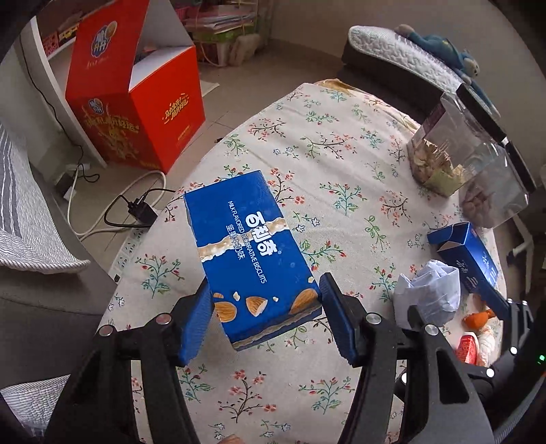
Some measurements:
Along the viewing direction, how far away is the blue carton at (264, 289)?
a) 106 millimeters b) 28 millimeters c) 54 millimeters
a)

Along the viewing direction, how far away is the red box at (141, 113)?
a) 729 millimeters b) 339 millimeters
b)

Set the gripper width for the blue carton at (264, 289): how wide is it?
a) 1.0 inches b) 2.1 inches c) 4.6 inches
b)

